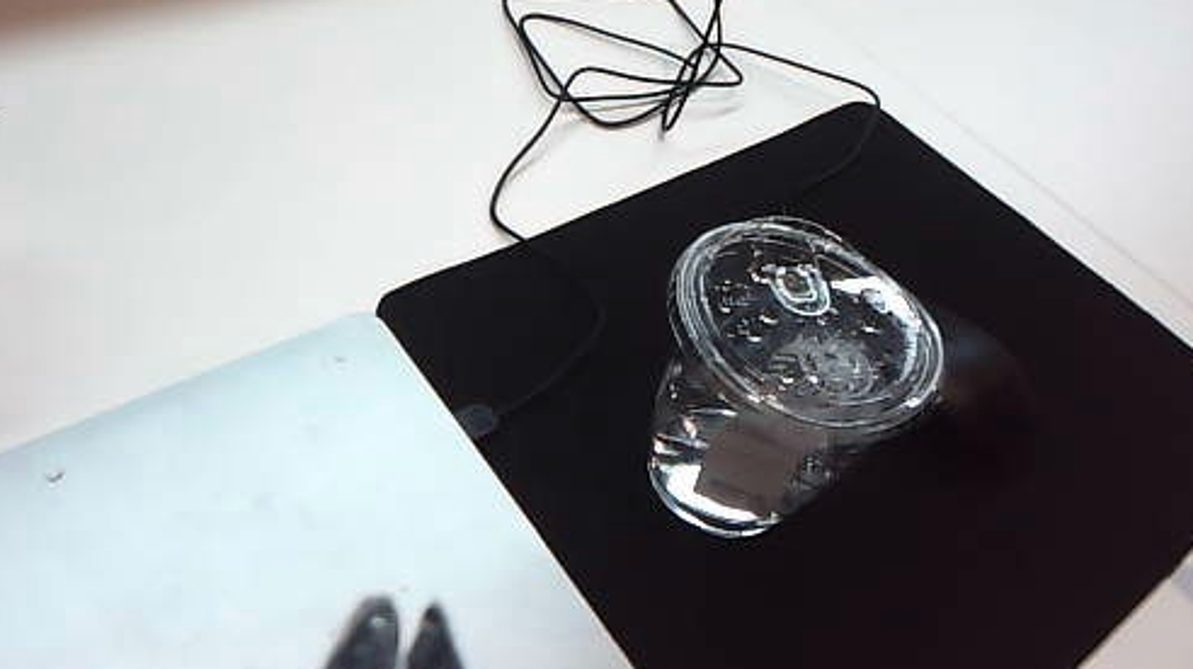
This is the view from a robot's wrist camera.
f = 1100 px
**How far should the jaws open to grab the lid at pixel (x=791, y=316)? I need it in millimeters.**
about 93 millimeters

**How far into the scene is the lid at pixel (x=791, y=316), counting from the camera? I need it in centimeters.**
about 38.8 centimeters

